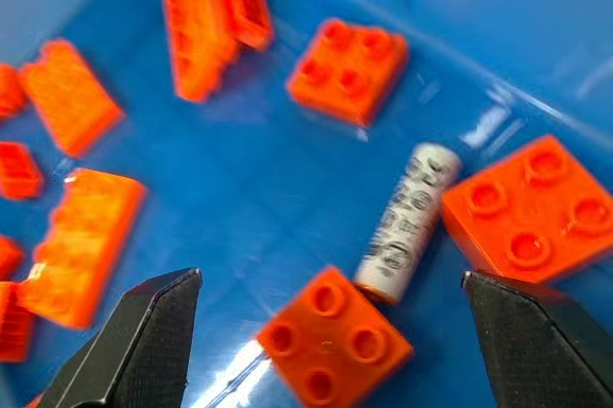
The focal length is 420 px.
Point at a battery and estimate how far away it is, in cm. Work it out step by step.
Pixel: (408, 219)
Edge pixels: (374, 296), (443, 148)
Span in pixels = √((443 − 374)² + (296 − 148)²) = 163 px
True span ≈ 5.0 cm
Depth = focal length × true span / span in pixels = 420 × 5.0 / 163 = 12.9 cm
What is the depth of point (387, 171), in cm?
14.3
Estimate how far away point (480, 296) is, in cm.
9.4
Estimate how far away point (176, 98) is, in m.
0.190
